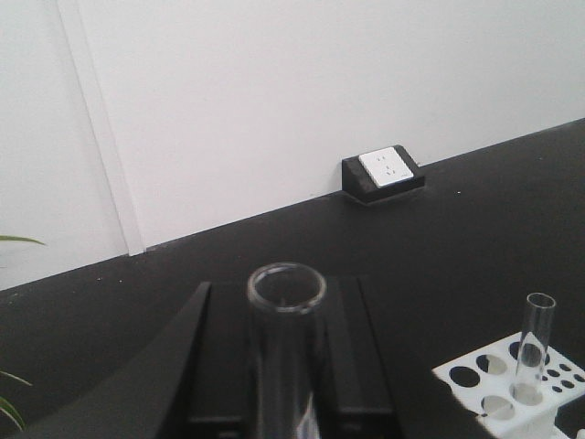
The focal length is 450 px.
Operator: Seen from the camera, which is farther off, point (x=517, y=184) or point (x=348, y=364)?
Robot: point (x=517, y=184)
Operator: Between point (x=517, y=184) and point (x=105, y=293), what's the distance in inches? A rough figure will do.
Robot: 31 inches
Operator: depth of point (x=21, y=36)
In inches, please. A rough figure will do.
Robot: 24 inches
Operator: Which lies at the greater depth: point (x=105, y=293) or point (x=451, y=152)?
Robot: point (x=451, y=152)
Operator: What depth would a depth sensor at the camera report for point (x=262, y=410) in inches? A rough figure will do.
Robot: 4 inches
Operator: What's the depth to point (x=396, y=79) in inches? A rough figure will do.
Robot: 36 inches
